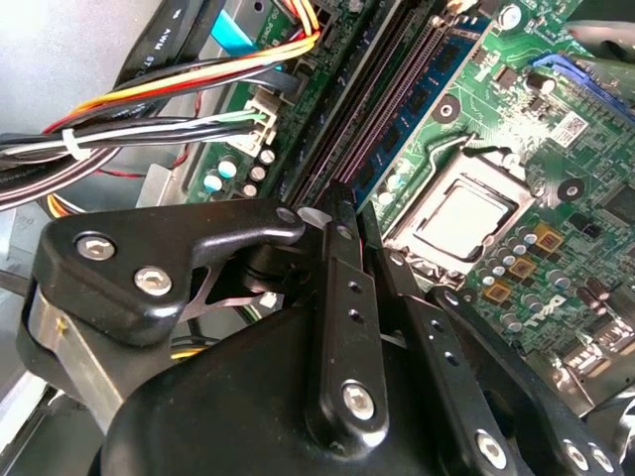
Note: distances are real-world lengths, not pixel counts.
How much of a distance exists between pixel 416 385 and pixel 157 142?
10.0 centimetres

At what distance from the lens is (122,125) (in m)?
0.11

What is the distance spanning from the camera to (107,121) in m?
0.12

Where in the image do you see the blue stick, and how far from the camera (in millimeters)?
[422, 83], 149 millimeters

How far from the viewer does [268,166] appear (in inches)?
6.58

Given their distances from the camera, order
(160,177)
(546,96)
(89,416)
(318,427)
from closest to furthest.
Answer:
(318,427), (546,96), (160,177), (89,416)

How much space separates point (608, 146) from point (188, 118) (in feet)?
0.58

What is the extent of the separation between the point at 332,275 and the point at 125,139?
74 mm

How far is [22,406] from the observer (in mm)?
156

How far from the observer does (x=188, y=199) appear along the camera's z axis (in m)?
0.19

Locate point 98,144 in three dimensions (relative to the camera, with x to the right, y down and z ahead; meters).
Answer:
(-0.064, -0.027, 0.114)

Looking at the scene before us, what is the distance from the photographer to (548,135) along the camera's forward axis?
168mm

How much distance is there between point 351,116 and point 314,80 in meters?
0.02

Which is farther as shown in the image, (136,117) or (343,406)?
(136,117)

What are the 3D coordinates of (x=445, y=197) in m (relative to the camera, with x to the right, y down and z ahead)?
(0.059, -0.017, 0.179)

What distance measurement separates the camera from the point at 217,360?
2.73 inches

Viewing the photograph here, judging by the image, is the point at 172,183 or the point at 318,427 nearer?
the point at 318,427

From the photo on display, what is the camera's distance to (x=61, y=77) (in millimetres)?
170
